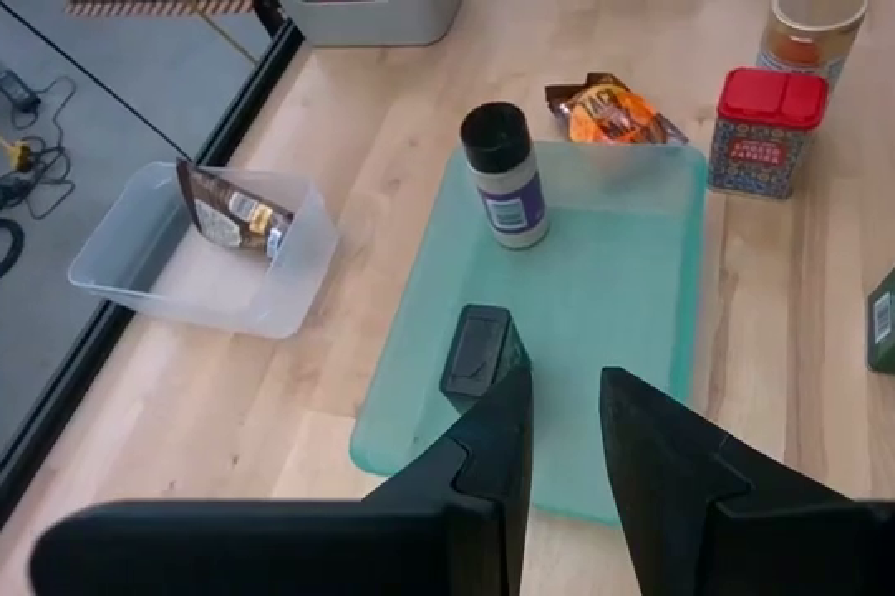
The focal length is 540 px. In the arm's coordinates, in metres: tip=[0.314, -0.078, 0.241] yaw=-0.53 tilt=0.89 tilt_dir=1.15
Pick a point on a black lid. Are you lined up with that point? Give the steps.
Black lid: pixel (494, 131)
Going straight down, the gripper lands at: (586, 544)
Error right in the image ≈ -0.039 m
Error up in the image ≈ 0.230 m
Image right, in the arm's axes = (cos(yaw), sin(yaw)) = (cos(-0.53), sin(-0.53)) = (0.863, -0.506)
Image up, in the arm's axes = (-sin(yaw), cos(yaw)) = (0.506, 0.863)
Move = error right × image right + error up × image up = -0.039 × (0.863, -0.506) + 0.230 × (0.506, 0.863) = (0.083, 0.218) m
New position = tip + move = (0.314, -0.078) + (0.083, 0.218) = (0.397, 0.140) m
Distance to move = √(0.083² + 0.218²) = 0.233 m
Lined up (within 0.02 m)? 0.233 ≥ 0.02, so no
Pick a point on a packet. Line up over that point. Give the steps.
Packet: pixel (239, 221)
Going straight down, the gripper lands at: (586, 544)
Error right in the image ≈ -0.271 m
Error up in the image ≈ 0.248 m
Image right, in the arm's axes = (cos(yaw), sin(yaw)) = (cos(-0.53), sin(-0.53)) = (0.863, -0.506)
Image up, in the arm's axes = (-sin(yaw), cos(yaw)) = (0.506, 0.863)
Move = error right × image right + error up × image up = -0.271 × (0.863, -0.506) + 0.248 × (0.506, 0.863) = (-0.108, 0.351) m
New position = tip + move = (0.314, -0.078) + (-0.108, 0.351) = (0.206, 0.273) m
Distance to move = √((-0.108)² + 0.351²) = 0.367 m
Lined up already (within 0.02 m)? 0.367 ≥ 0.02, so no
